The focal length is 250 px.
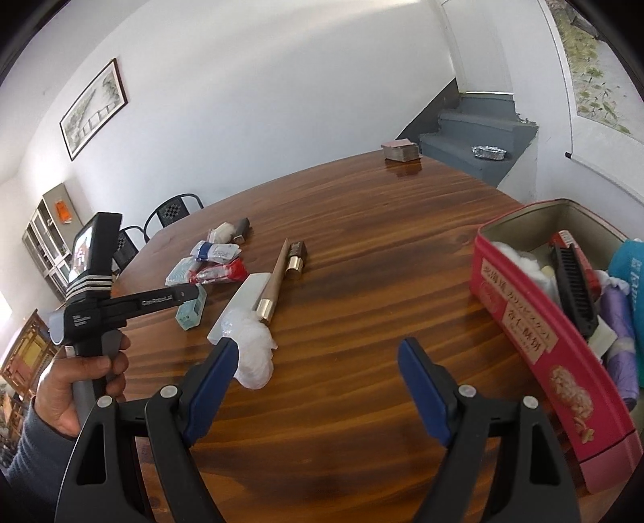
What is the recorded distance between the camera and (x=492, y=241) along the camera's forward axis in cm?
18.5

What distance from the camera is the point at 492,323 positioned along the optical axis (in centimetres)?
16.4

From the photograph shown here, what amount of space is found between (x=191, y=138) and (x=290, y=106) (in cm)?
83.6

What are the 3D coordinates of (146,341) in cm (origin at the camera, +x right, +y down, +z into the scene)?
(-24.2, 9.4, 28.3)

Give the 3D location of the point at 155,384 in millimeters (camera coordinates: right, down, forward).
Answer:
(-179, 122, 214)

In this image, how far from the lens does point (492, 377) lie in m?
0.13

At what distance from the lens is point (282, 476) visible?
0.12 m

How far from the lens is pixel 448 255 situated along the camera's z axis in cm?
24.5

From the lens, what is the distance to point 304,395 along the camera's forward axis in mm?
172

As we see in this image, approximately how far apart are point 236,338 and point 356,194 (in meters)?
0.36

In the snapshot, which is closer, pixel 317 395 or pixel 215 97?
pixel 317 395

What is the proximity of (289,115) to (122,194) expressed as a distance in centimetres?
180.9

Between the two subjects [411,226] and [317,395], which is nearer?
[317,395]

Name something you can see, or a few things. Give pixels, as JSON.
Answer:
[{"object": "red tin", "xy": [535, 322]}]

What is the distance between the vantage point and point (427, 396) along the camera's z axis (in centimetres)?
7.8

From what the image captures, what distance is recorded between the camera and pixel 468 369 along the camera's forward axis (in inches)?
5.68

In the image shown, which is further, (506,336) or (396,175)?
(396,175)

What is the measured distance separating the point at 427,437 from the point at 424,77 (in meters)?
2.18
